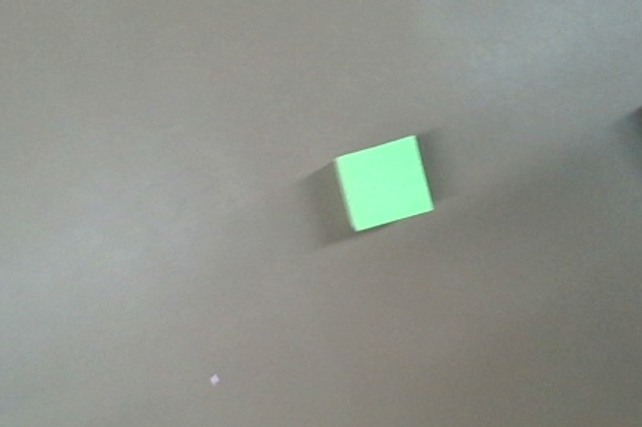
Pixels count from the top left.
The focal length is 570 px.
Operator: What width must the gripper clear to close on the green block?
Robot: 6.4 cm.
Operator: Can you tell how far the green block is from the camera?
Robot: 44.9 cm.
